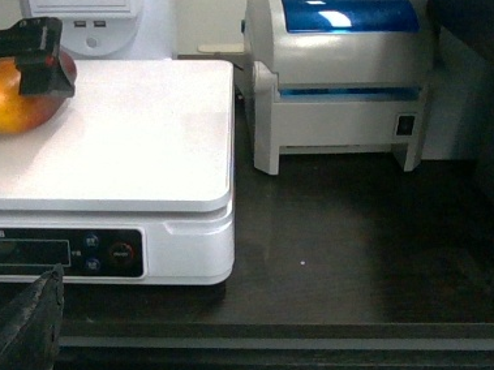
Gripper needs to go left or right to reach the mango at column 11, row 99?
Left
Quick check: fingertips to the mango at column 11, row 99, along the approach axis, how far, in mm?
About 304 mm
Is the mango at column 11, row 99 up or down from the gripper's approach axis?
Down
